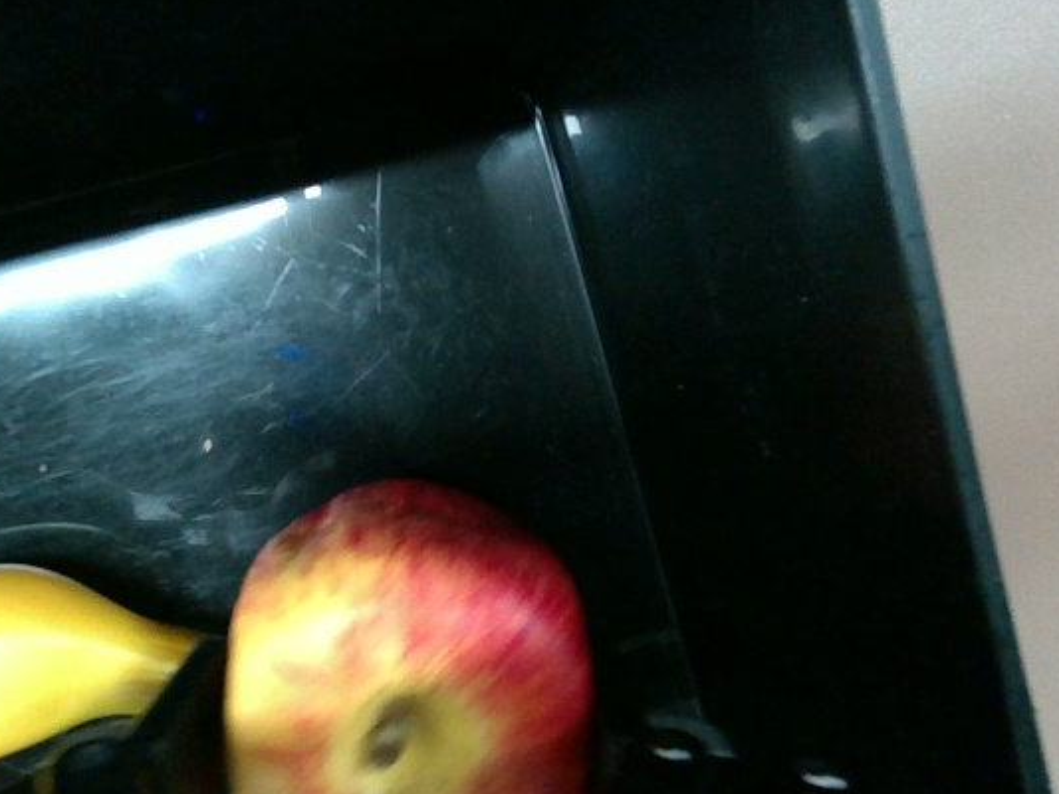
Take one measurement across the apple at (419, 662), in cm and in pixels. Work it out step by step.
Actual span ≈ 6.0 cm
Opposite edges: (229, 662), (591, 662)
Span in pixels = 591 - 229 = 362 px
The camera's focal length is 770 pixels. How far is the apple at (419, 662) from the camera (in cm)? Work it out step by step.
Depth = focal length × actual span / span in pixels = 770 × 6.0 / 362 = 12.8 cm
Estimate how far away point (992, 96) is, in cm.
20.8
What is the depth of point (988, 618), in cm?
9.6
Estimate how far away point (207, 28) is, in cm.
11.7
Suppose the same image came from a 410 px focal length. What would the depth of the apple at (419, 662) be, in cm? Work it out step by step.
Depth = focal length × actual span / span in pixels = 410 × 6.0 / 362 = 6.8 cm
